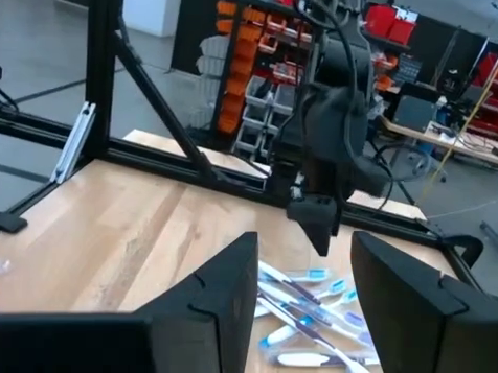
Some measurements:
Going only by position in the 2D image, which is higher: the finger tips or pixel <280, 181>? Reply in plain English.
Pixel <280, 181> is higher in the 2D image.
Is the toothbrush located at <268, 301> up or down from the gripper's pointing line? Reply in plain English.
You'd move down.
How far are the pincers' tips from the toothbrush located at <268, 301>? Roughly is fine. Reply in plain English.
Something like 356 millimetres.
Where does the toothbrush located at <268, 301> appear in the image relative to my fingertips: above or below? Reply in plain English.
In the image, the toothbrush located at <268, 301> is below the fingertips.
